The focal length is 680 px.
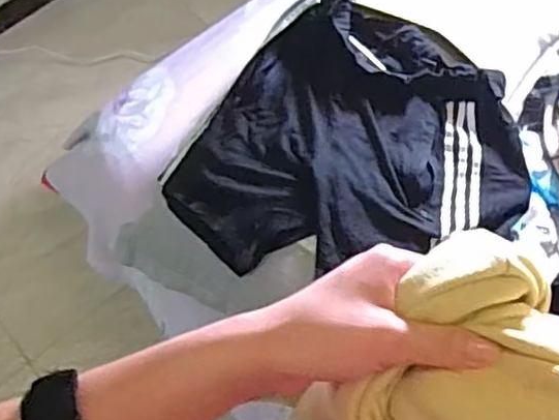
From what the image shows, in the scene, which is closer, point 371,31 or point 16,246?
point 371,31

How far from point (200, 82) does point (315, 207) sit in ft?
1.21

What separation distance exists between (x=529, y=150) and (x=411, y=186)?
0.750ft

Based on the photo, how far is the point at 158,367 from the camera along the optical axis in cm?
33.0

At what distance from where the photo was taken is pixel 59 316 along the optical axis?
1.54 meters

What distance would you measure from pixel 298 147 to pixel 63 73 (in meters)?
0.92

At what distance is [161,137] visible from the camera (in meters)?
1.10

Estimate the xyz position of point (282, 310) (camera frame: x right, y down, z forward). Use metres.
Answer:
(0.003, 0.049, 0.347)

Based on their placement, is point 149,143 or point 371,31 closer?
point 371,31

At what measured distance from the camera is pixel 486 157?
918 millimetres

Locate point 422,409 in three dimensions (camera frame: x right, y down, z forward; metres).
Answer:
(0.072, 0.098, 0.342)

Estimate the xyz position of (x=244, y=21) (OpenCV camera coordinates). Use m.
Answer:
(-0.058, -0.327, 1.170)

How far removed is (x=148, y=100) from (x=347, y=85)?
0.36 meters

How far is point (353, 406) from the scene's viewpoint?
14.12 inches

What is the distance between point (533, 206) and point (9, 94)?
118.7 cm

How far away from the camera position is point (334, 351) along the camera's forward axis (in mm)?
342

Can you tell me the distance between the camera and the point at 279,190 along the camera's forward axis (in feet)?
2.92

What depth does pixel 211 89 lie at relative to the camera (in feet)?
3.69

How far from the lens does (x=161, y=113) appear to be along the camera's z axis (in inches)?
43.64

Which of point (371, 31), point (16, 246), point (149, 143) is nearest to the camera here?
point (371, 31)

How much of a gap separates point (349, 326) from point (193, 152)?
2.178ft

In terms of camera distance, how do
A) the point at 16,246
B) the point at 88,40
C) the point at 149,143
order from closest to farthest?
the point at 149,143 → the point at 16,246 → the point at 88,40
